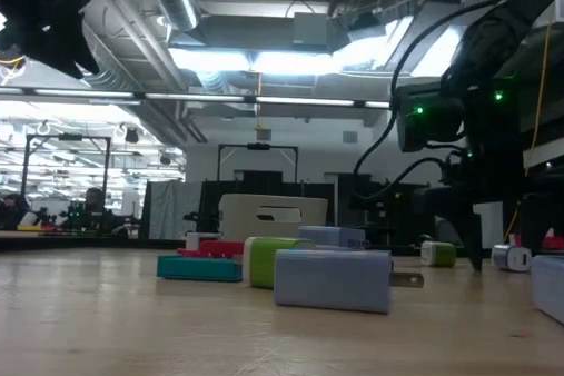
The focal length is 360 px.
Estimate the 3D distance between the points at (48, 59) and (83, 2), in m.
0.127
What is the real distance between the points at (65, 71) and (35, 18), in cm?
7.6
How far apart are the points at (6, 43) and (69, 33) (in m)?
0.102
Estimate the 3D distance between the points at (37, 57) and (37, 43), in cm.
1.8
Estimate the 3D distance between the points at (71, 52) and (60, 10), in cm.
7.2
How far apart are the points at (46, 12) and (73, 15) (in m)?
0.028
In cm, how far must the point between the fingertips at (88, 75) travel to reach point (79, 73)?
2.2
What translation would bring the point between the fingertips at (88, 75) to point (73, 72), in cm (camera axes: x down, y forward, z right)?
-0.5, 0.3, -2.4
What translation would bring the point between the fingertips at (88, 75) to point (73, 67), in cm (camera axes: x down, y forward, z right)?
-1.3, 0.3, -2.4
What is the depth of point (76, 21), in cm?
46.9
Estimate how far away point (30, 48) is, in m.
0.503
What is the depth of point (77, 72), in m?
0.548
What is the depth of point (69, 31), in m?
0.484
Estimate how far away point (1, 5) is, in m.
0.446
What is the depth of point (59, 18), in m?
0.423
